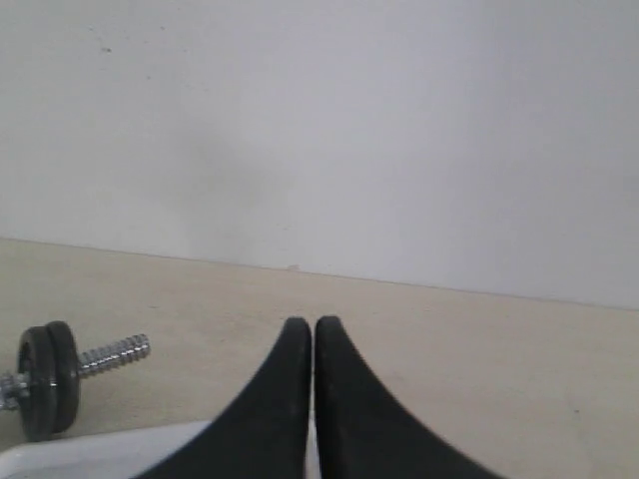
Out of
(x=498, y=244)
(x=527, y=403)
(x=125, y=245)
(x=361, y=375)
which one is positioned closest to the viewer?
(x=361, y=375)

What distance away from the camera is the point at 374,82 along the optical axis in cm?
64.3

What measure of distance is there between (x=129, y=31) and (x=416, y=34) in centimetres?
39.9

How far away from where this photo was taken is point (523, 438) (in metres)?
0.429

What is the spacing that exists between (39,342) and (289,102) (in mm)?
426

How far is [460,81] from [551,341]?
1.089 feet

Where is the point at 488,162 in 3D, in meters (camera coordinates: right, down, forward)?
(0.222, -0.074, 0.643)

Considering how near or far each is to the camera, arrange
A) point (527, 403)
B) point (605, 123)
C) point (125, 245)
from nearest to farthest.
point (527, 403) < point (605, 123) < point (125, 245)

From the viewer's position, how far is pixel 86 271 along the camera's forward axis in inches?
29.33

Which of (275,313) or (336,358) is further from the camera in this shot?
(275,313)

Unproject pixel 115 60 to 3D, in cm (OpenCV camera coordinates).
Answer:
(-29.3, -22.9, 71.8)

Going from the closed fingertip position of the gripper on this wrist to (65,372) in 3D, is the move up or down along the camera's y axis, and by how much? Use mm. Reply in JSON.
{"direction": "down", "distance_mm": 85}

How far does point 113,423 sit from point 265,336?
7.39 inches

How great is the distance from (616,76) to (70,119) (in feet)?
2.471

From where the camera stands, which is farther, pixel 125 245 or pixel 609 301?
pixel 125 245

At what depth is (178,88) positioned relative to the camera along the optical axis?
70.8cm

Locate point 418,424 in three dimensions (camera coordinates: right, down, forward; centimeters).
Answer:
(1.5, 3.0, 7.3)

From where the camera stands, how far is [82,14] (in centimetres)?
70.8

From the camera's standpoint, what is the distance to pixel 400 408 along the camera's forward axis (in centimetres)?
7.8

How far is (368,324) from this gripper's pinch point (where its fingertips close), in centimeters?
50.1

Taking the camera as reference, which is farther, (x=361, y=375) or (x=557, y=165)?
(x=557, y=165)

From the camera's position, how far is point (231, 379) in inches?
19.62

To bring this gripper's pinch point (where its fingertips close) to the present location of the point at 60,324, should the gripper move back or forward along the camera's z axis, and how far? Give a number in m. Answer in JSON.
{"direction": "forward", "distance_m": 0.288}

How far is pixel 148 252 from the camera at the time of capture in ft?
2.670

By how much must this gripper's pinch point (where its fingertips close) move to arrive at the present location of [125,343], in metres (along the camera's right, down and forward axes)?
(-0.165, 0.075, 0.305)

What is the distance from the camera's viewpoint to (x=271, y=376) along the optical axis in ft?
0.284

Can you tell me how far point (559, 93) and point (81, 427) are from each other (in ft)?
2.030
